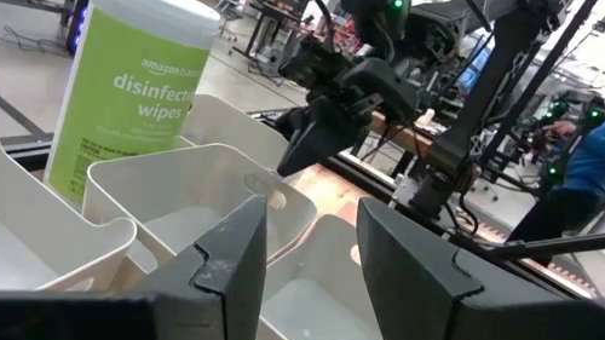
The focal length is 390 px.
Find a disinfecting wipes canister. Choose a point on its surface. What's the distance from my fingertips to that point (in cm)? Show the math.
Where the fingertips would meet: at (316, 221), depth ≈ 11.0 cm
Disinfecting wipes canister: at (149, 34), depth ≈ 29.8 cm
Forward = object depth − fingertip depth = 29.8 − 11.0 = 18.8 cm
Right of the fingertips ≈ -10.9 cm
Down from the fingertips ≈ -11.0 cm
Total distance = √(forward² + right² + down²) = √(18.8² + (-10.9)² + (-11.0)²) = 24.4 cm
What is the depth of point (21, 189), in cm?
29.3
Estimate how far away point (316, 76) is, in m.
0.40
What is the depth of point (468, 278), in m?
0.06
